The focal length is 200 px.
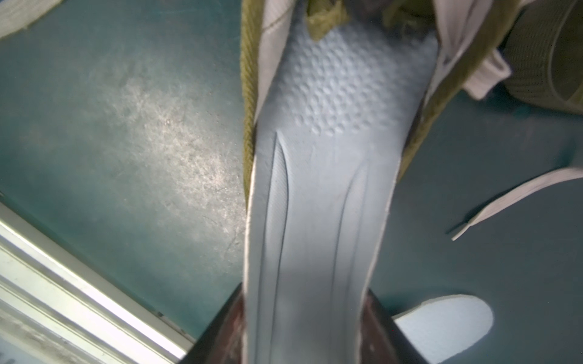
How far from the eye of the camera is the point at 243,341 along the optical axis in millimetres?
71

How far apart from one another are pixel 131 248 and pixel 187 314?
0.249 ft

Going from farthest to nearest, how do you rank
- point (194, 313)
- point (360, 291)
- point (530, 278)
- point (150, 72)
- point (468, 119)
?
point (530, 278), point (194, 313), point (468, 119), point (150, 72), point (360, 291)

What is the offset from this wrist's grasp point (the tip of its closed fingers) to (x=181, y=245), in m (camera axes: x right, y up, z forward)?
(-0.096, -0.001, 0.077)

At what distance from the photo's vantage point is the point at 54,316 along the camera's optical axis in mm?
175

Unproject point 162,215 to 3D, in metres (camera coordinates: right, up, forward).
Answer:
(-0.106, -0.027, 0.164)

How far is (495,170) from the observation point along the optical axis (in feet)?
0.604

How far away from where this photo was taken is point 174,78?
0.457 ft

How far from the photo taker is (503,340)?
248mm

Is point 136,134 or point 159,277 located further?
point 159,277

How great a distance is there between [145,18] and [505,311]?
42.5cm

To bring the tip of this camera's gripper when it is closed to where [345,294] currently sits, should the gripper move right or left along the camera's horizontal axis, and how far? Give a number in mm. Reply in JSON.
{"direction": "right", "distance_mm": 18}

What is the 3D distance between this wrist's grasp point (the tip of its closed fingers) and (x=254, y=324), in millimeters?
24

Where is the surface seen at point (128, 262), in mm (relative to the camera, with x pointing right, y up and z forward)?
(-140, -66, 172)

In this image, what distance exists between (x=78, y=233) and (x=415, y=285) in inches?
12.01

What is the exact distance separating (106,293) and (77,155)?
0.110 metres

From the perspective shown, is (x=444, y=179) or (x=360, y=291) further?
(x=444, y=179)

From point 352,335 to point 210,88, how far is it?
15.4cm

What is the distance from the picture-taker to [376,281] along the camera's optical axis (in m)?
0.203

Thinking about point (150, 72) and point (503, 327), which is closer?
point (150, 72)

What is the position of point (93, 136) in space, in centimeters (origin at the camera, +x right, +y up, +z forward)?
(-14.2, 2.8, 14.4)

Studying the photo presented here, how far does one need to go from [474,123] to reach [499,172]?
54 millimetres

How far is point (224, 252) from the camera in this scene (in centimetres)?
17.7

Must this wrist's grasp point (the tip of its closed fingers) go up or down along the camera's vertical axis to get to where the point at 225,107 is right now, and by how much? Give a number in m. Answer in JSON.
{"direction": "up", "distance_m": 0.099}

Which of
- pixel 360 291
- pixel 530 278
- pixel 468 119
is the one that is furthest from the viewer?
pixel 530 278

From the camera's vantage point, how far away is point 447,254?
0.666 ft

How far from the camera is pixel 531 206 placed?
0.648 ft
